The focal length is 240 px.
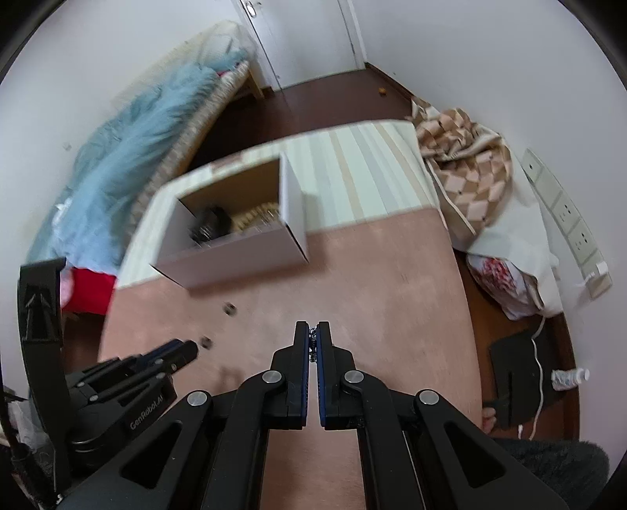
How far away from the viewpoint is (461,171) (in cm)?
58.3

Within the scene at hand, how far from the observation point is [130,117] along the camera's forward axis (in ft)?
4.015

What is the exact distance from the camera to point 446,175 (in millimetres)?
585

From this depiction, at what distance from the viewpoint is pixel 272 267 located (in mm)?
274

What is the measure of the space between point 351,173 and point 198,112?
3.059ft

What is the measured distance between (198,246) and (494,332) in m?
0.741

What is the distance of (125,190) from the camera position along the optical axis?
0.459 meters

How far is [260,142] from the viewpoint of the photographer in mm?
1360

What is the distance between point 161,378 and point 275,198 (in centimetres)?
27.4

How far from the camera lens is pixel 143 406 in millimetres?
90

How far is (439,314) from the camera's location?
0.661ft

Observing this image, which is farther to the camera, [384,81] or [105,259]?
[384,81]

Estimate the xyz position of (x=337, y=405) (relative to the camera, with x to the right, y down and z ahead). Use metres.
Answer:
(0.008, 0.043, 0.066)

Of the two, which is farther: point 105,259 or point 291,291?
point 105,259

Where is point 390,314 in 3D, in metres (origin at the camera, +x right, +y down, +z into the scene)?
(0.074, 0.045, 0.216)

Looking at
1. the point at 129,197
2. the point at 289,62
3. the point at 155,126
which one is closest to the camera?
the point at 129,197

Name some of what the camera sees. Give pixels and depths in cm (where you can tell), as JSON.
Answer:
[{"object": "silver chain", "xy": [312, 345]}, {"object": "box", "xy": [235, 255], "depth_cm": 24.6}, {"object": "checked blanket", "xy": [466, 165], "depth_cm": 57.2}, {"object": "power strip", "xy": [568, 212]}]

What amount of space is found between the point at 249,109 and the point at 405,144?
6.669ft
